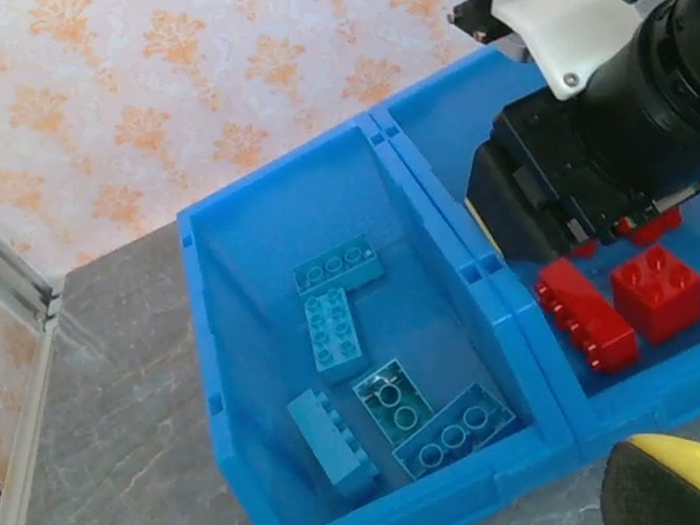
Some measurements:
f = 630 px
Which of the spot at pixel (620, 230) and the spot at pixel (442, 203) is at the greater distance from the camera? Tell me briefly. The spot at pixel (442, 203), it's more distant.
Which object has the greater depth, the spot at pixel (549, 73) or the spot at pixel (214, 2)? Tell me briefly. The spot at pixel (214, 2) is further away.
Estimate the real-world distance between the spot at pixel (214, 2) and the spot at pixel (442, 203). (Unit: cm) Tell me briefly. Best guess: 30 cm.
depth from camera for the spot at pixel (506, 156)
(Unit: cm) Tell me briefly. 28 cm from the camera.
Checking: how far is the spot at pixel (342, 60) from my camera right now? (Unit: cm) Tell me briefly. 58 cm, roughly.
